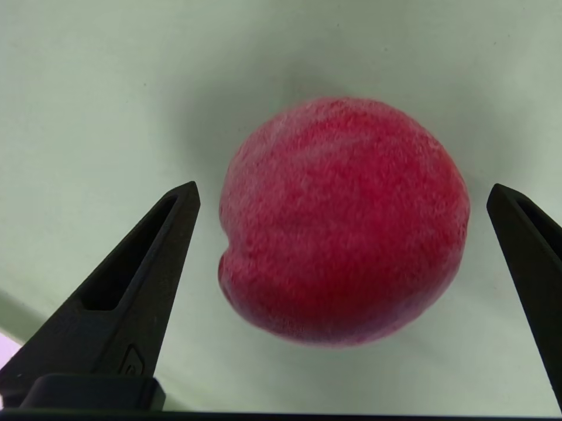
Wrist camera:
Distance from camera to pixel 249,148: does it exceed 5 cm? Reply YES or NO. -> YES.
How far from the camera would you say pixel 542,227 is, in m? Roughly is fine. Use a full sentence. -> The camera is separated from pixel 542,227 by 0.09 m.
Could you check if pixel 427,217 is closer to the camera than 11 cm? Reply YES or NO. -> YES.
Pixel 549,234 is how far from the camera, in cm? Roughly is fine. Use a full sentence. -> Relative to the camera, pixel 549,234 sits at a depth of 9 cm.
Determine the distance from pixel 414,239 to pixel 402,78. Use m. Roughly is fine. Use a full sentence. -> The vector from pixel 414,239 to pixel 402,78 has a length of 0.08 m.
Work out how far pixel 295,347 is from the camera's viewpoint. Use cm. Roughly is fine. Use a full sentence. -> The camera sees pixel 295,347 at a depth of 17 cm.
